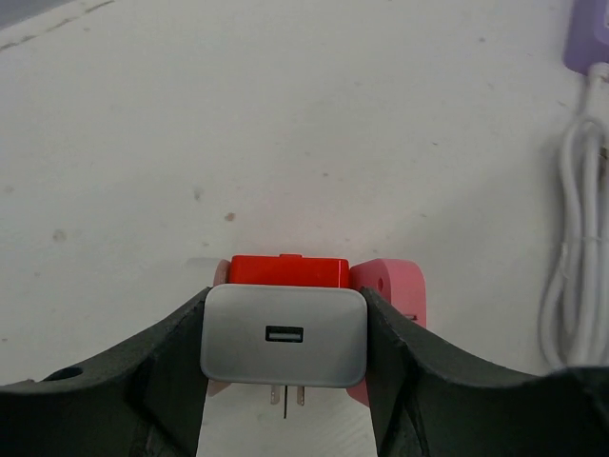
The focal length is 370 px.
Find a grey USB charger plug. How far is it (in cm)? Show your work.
Position in the image: (284, 333)
Endpoints: (202, 341), (366, 347)
Span in pixels = sqrt((366 - 202)**2 + (347 - 341)**2) = 164 px
Physical span ~ 5.2 cm
Distance = focal length * physical span / span in pixels = 370 * 5.2 / 164 = 11.7 cm
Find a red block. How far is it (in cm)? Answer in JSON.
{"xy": [286, 268], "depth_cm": 17.9}
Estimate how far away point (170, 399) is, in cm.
9.0
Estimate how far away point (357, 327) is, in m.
0.118
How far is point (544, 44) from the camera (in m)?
0.303
